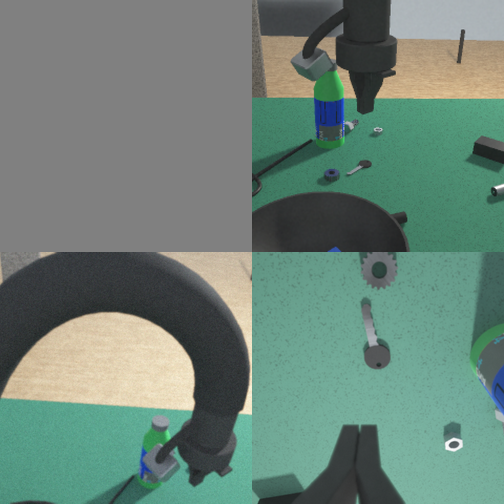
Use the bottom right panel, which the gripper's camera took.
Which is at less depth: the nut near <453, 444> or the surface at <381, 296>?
The surface at <381, 296>.
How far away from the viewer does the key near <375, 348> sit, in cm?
18.2 centimetres.
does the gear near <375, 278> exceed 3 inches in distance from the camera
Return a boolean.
True
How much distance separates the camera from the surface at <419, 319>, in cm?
17.3 centimetres.
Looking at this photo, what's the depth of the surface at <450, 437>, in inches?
8.9 inches.
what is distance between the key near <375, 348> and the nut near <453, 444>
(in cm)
12.8 centimetres.
